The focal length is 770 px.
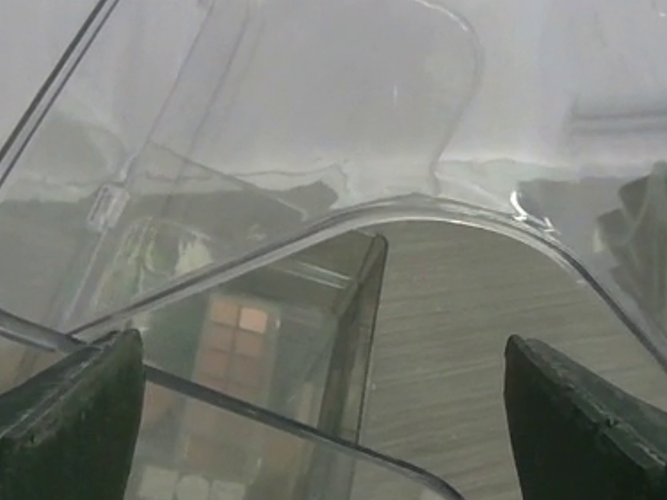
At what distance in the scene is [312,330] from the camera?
51.4cm

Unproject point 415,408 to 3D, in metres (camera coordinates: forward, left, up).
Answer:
(0.618, -0.066, -0.128)

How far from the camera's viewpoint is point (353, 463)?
243mm

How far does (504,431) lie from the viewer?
633 mm

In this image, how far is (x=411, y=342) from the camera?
0.659 metres

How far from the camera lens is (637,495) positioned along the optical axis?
0.278 feet

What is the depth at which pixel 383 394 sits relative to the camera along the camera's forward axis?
0.618 meters

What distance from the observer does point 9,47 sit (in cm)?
54.4

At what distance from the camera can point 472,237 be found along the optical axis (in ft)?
2.513

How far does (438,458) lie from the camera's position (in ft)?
1.962

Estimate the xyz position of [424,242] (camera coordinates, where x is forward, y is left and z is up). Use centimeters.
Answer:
(74.1, -8.7, 0.7)

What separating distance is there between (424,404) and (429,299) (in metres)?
0.109

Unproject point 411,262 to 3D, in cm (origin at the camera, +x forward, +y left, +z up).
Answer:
(71.9, -7.3, -1.2)
